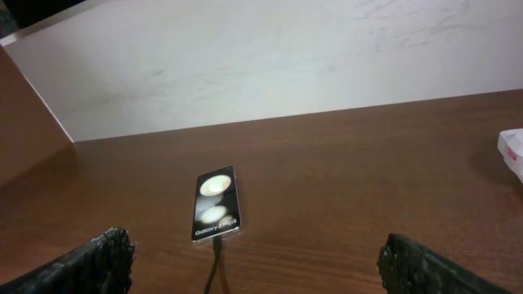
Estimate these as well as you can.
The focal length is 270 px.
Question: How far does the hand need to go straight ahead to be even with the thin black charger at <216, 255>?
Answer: 17.2 cm

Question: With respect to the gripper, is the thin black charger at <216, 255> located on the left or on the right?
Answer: left

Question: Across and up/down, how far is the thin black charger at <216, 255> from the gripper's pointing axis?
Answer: 5.4 cm to the left and 19.0 cm down

